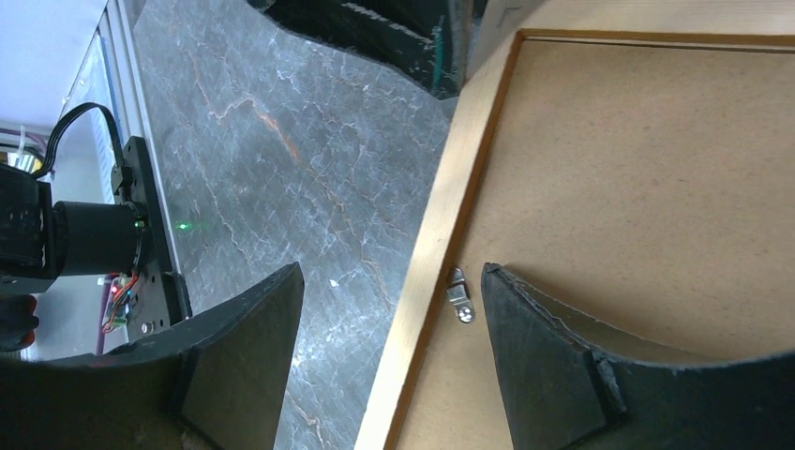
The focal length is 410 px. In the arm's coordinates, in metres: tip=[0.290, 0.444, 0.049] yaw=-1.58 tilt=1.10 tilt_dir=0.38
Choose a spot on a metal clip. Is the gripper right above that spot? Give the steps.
Metal clip: pixel (459, 299)
Spot straight below the gripper: (422, 270)
Error right in the picture ≈ 0.014 m
Error up in the picture ≈ -0.011 m
Picture right, in the arm's axes = (cos(yaw), sin(yaw)) = (cos(-1.58), sin(-1.58)) = (-0.009, -1.000)
Picture up, in the arm's axes = (-sin(yaw), cos(yaw)) = (1.000, -0.009)
Move = error right × picture right + error up × picture up = 0.014 × (-0.009, -1.000) + (-0.011) × (1.000, -0.009) = (-0.011, -0.014) m
New position = tip + move = (0.290, 0.444) + (-0.011, -0.014) = (0.279, 0.430) m
Distance to move = √((-0.011)² + (-0.014)²) = 0.018 m
Lined up (within 0.02 m)? 0.018 < 0.02, so yes
